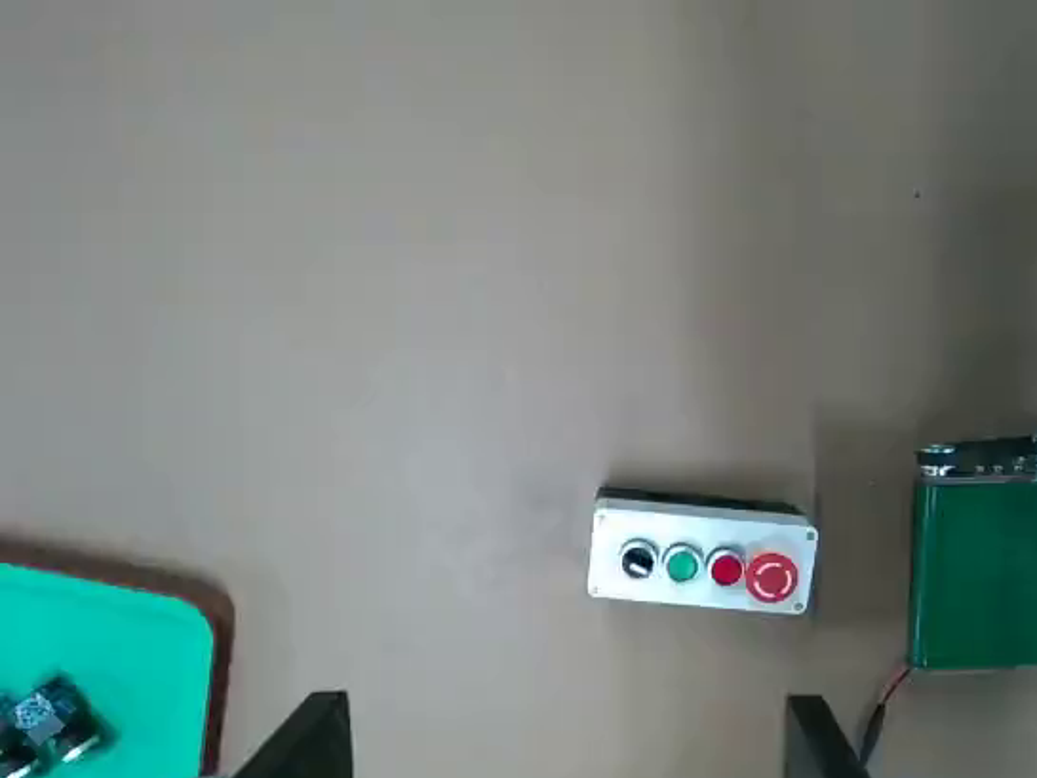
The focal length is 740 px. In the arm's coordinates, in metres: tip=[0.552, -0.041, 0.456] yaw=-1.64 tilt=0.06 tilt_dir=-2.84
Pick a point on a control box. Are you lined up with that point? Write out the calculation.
Control box: at (703, 567)
Spot straight below the gripper: (598, 425)
Error right in the picture ≈ 0.079 m
Error up in the picture ≈ -0.099 m
Picture right, in the arm's axes = (cos(yaw), sin(yaw)) = (cos(-1.64), sin(-1.64)) = (-0.069, -0.998)
Picture up, in the arm's axes = (-sin(yaw), cos(yaw)) = (0.998, -0.069)
Move = error right * picture right + error up * picture up = 0.079 * (-0.069, -0.998) + (-0.099) * (0.998, -0.069) = (-0.104, -0.072) m
Target = tip + move = (0.552, -0.041) + (-0.104, -0.072) = (0.448, -0.113) m
Length of the move = sqrt((-0.104)^2 + (-0.072)^2) = 0.126 m
Lined up (within 0.02 m)? 0.126 >= 0.02, so no
